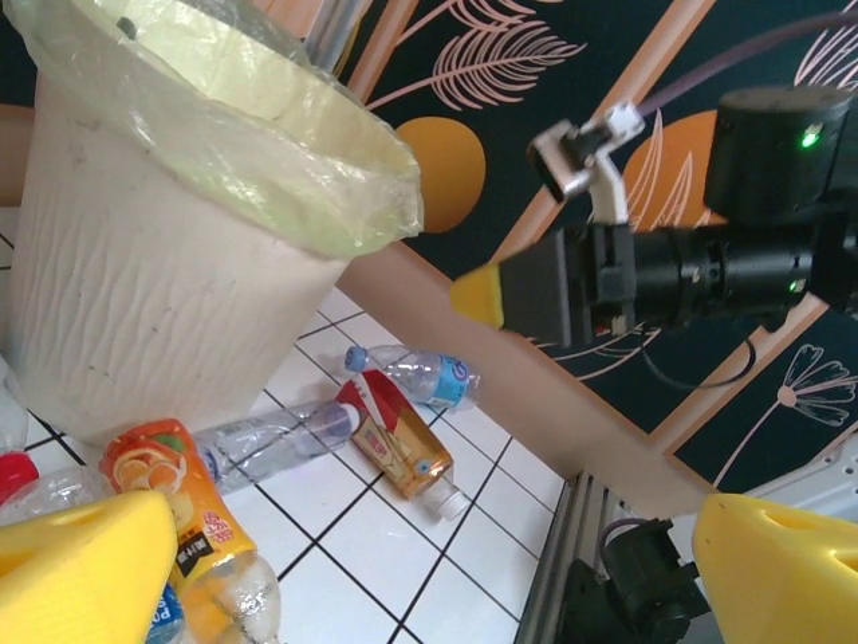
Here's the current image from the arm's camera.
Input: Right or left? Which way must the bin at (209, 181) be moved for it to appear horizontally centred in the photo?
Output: right
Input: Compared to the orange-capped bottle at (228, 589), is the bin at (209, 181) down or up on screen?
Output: up
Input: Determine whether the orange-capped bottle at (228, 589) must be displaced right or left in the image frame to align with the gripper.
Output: right
